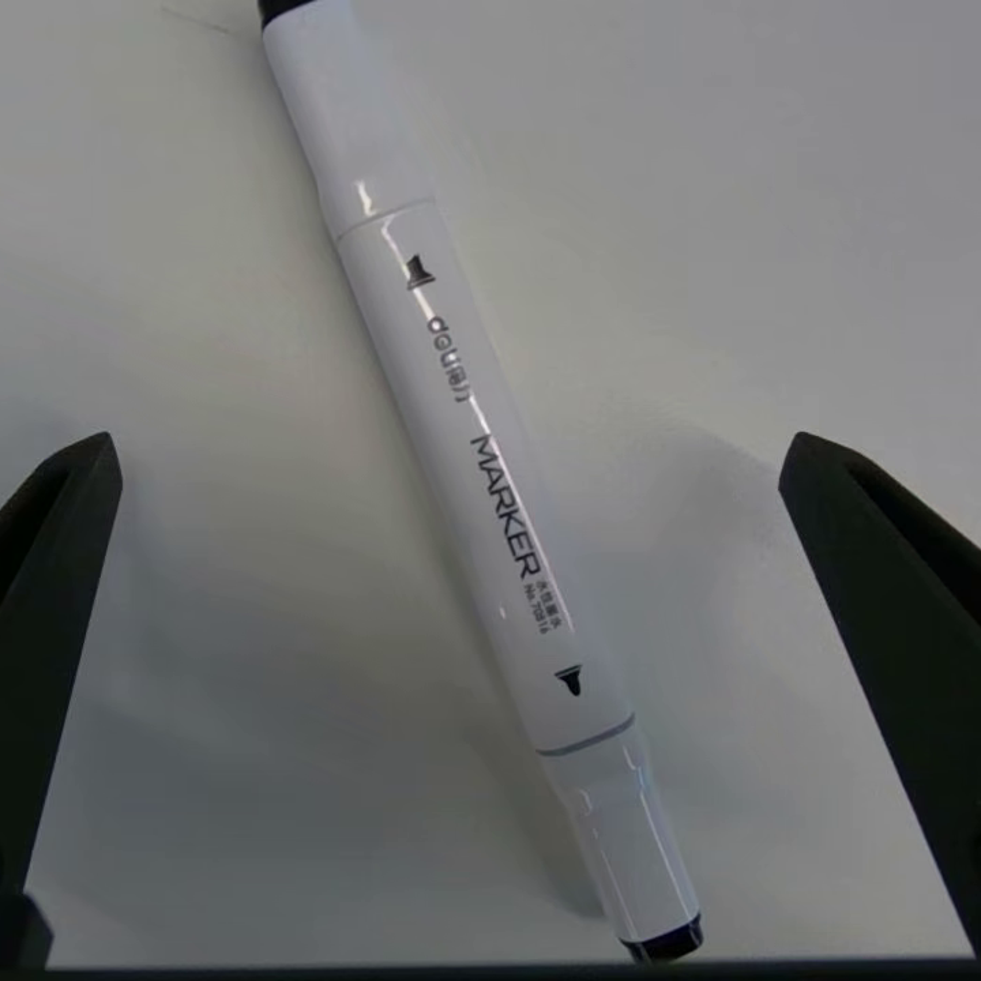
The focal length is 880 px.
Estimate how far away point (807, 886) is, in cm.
14.5
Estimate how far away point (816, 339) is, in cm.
14.2
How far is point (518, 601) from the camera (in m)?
0.125
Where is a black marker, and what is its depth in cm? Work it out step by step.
Location: (465, 450)
Edge pixels: (431, 493), (533, 454)
Apparent size = √((533 - 431)² + (493 - 454)²) = 109 px
Real size ≈ 1.6 cm
Distance from the camera = focal length × real size / apparent size = 880 × 1.6 / 109 = 12.9 cm
